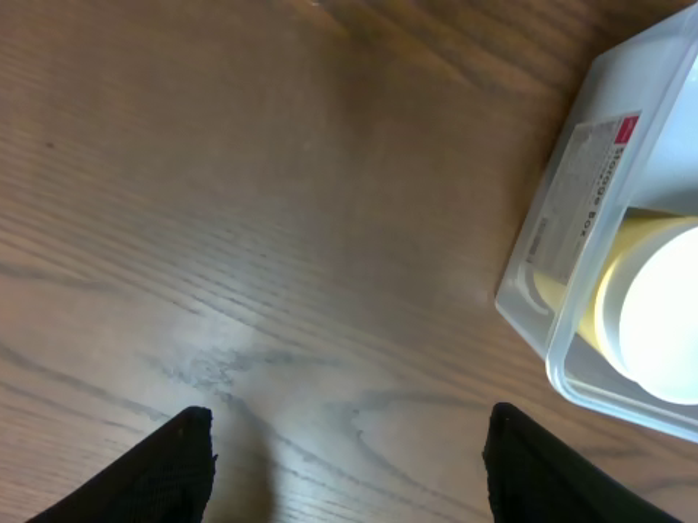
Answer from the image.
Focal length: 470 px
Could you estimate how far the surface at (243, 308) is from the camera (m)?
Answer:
0.286 m
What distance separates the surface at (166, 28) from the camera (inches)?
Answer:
9.9 in
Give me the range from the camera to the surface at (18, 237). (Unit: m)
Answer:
0.266 m
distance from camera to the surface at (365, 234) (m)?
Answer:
0.283 m
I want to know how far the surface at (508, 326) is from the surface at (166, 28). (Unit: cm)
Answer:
26.5 cm
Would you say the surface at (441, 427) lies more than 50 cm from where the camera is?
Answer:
no
